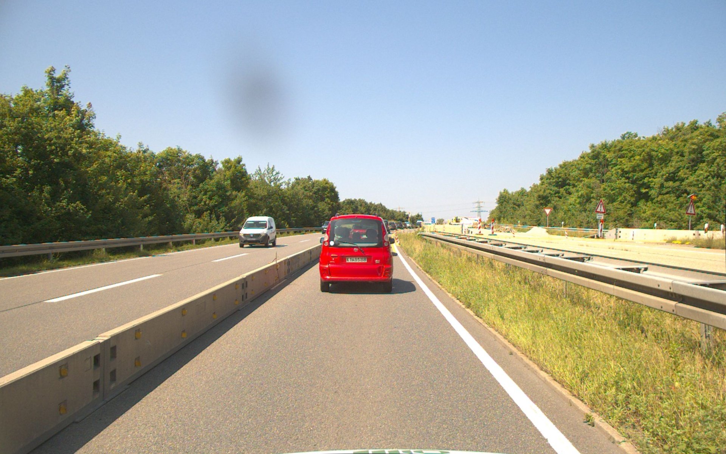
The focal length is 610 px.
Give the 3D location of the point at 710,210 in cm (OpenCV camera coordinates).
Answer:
(2619, -90, 4680)

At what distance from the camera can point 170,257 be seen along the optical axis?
84.6 ft

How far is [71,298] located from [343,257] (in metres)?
5.43

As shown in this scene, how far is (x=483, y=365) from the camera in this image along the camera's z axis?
262 inches

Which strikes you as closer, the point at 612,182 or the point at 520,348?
the point at 520,348

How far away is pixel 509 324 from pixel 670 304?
2.52 meters

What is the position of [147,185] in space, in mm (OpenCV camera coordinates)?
(-14655, -2361, 40329)

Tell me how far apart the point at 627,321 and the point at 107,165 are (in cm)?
3382

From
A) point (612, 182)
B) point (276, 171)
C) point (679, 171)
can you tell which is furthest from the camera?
point (276, 171)

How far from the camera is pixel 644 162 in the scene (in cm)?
6627

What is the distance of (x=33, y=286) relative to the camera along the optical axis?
46.6 feet

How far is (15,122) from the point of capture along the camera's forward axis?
78.3ft

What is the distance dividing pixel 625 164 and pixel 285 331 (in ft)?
228

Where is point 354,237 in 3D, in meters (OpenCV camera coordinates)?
(-0.31, 0.29, 13.61)

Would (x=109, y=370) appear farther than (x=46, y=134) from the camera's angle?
No

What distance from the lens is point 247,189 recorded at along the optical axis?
69304 millimetres

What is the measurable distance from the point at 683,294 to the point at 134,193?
31.8 meters

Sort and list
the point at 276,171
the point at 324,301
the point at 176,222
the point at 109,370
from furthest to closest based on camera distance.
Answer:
1. the point at 276,171
2. the point at 176,222
3. the point at 324,301
4. the point at 109,370

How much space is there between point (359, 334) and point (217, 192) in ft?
155

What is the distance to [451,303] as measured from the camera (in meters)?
11.6

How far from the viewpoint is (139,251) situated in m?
27.6

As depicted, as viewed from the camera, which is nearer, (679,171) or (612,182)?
(679,171)

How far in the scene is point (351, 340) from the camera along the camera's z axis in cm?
786
